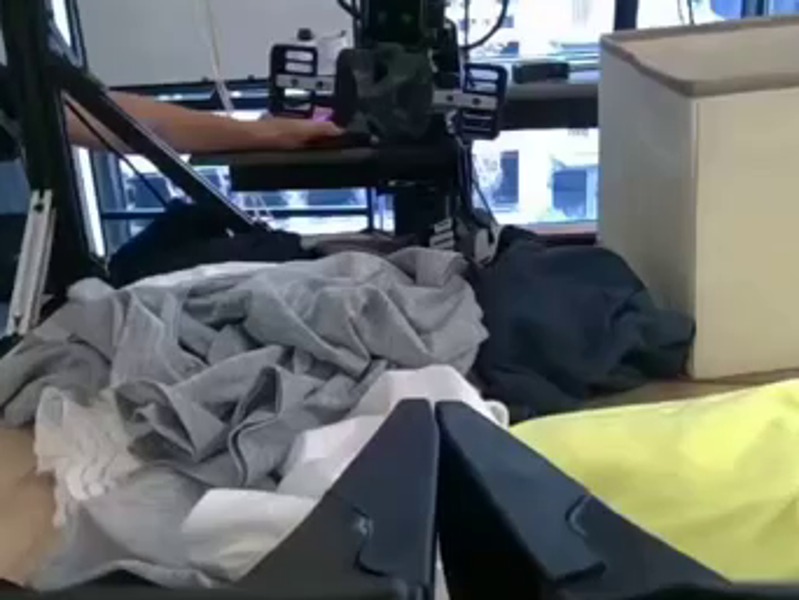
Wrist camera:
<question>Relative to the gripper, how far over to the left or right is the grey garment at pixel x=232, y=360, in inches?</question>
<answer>3.5 inches left</answer>
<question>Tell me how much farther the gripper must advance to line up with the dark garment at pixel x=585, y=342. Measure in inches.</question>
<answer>about 13.0 inches</answer>
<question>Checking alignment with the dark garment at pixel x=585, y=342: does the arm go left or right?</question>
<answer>right</answer>
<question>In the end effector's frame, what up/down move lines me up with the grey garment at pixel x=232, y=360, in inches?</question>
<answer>4.8 inches down</answer>
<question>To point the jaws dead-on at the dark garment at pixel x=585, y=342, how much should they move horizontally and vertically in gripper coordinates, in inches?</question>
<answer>4.7 inches right, 5.2 inches down</answer>
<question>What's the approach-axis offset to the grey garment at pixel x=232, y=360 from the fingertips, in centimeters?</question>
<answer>about 28.5 centimeters</answer>
